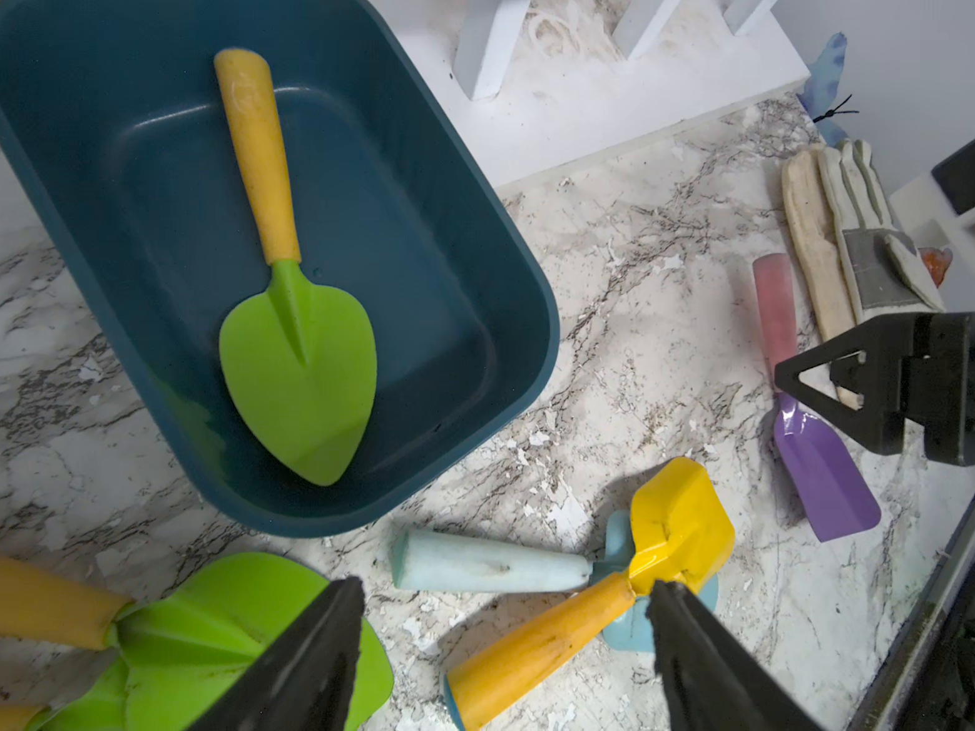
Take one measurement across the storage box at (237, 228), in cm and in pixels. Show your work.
Actual size ≈ 16.6 cm
Endpoints: (94, 315), (439, 106)
Size in the image = √((439 − 94)² + (315 − 106)²) = 403 px
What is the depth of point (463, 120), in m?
0.285
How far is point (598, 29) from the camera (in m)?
0.359
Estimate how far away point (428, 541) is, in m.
0.203
